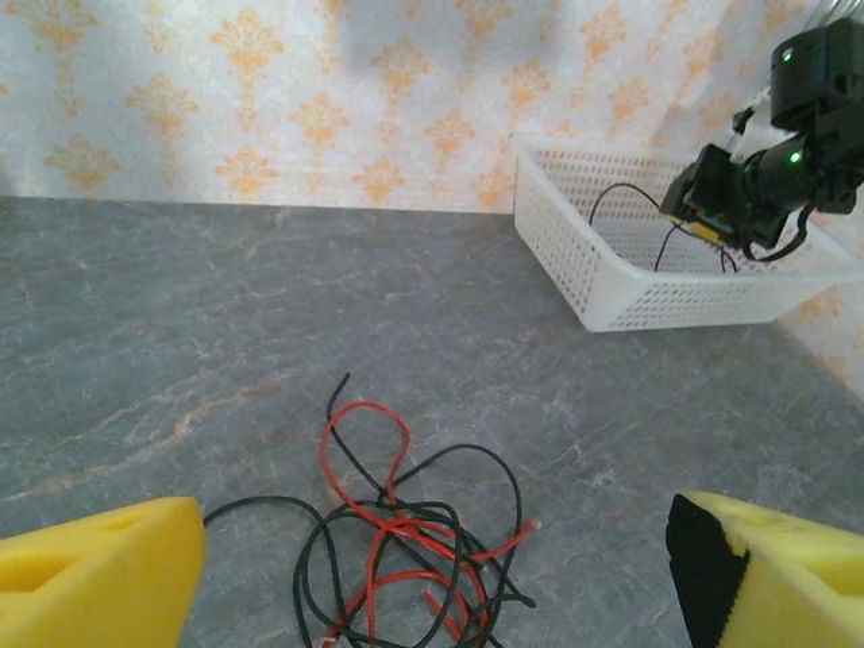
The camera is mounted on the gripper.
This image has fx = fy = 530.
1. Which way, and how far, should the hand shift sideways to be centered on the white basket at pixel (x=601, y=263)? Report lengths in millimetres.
For the white basket at pixel (x=601, y=263): 150 mm to the right.
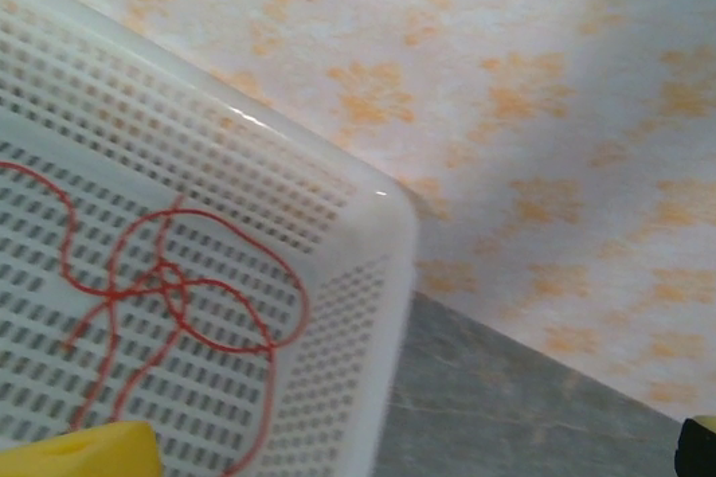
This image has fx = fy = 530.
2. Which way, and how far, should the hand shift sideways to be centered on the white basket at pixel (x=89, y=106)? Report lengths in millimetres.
For the white basket at pixel (x=89, y=106): 217 mm to the left.
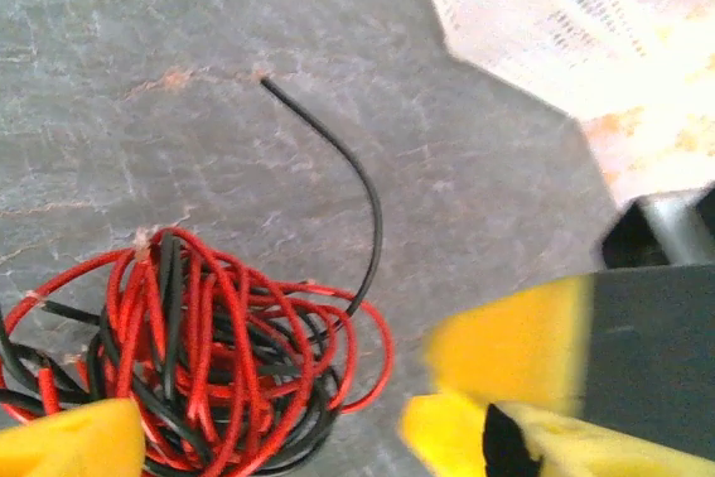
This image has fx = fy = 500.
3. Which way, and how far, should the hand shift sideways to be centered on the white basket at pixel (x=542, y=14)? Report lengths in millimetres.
For the white basket at pixel (x=542, y=14): 182 mm to the right.
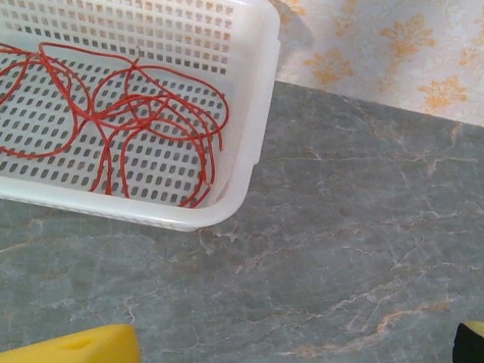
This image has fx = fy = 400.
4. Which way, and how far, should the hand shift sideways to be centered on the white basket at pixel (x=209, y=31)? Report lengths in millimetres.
For the white basket at pixel (x=209, y=31): 89 mm to the left.
